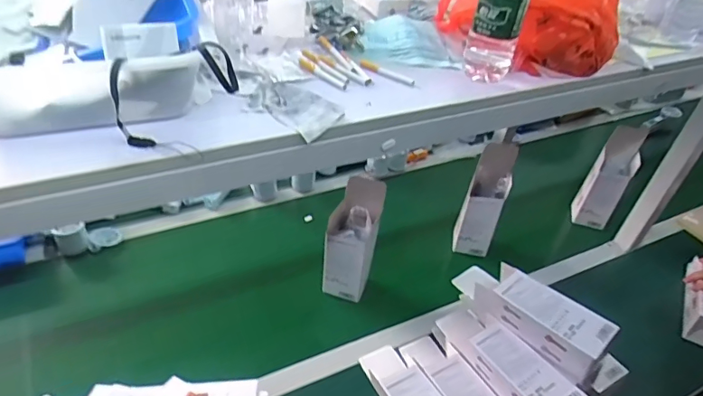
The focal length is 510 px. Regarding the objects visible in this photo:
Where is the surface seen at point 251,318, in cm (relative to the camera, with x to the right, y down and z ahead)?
(-22.8, 27.6, 116.0)

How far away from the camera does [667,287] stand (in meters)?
1.04

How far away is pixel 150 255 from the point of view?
1.05m

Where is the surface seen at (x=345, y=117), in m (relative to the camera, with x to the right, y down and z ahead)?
(-0.007, -0.092, 0.578)

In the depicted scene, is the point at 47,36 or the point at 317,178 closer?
the point at 47,36

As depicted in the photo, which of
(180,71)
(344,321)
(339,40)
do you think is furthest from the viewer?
(344,321)

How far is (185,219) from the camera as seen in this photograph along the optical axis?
1074 millimetres

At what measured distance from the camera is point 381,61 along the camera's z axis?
0.68 m

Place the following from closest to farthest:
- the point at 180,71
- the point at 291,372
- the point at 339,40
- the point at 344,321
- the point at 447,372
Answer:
the point at 180,71
the point at 339,40
the point at 447,372
the point at 291,372
the point at 344,321

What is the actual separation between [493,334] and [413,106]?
1.173 ft

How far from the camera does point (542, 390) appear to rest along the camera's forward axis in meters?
0.71

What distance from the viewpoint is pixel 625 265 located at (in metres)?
1.12

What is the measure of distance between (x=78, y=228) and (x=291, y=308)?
18.86 inches

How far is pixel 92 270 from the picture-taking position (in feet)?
3.22

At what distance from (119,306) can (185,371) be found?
202 mm

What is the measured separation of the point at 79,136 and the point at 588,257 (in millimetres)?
1101

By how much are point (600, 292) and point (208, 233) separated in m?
0.93

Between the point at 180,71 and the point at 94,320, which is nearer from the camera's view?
the point at 180,71

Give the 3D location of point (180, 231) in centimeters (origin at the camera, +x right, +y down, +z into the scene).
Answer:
(-36.3, 7.2, 107.7)

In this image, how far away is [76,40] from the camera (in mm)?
526

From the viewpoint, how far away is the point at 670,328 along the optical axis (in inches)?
41.64

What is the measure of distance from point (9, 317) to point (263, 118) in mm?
696
